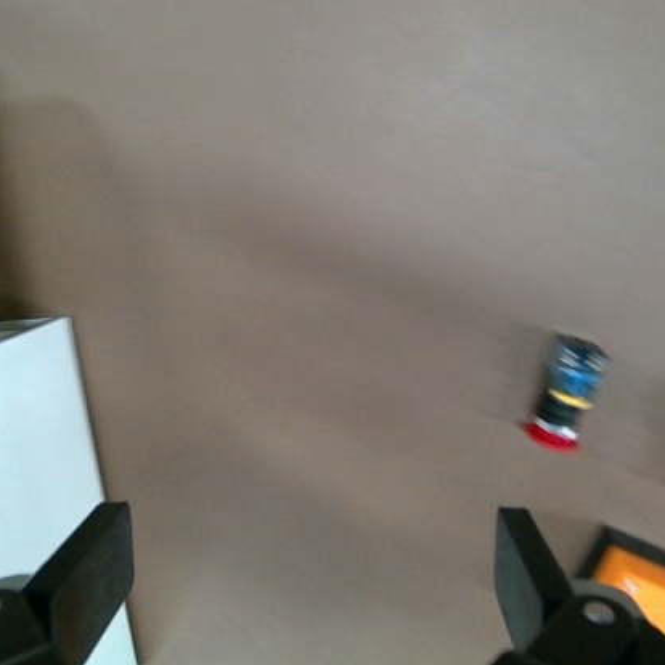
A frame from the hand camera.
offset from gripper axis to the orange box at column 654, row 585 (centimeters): 21.8 right / 17.1 down
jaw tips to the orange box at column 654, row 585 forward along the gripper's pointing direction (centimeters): 24.5
